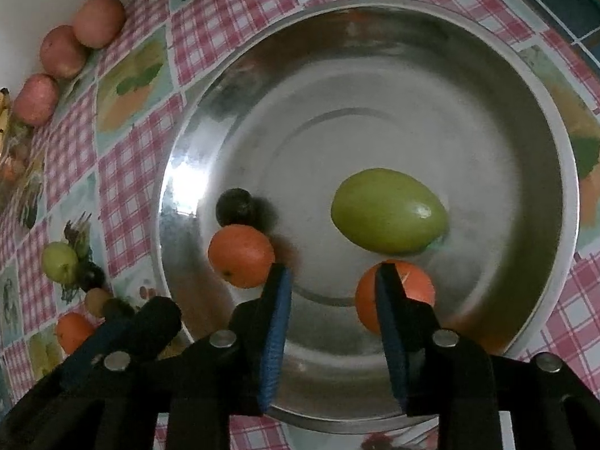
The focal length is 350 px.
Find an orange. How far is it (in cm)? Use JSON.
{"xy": [241, 254], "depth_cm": 17.0}
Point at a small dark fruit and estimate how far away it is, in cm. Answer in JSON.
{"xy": [90, 276], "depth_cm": 23.0}
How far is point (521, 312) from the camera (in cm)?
12.0
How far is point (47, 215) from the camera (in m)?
0.312
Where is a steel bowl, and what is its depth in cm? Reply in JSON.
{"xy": [342, 90], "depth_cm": 20.9}
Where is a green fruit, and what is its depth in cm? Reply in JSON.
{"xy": [383, 210], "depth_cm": 14.7}
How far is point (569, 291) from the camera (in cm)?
13.4
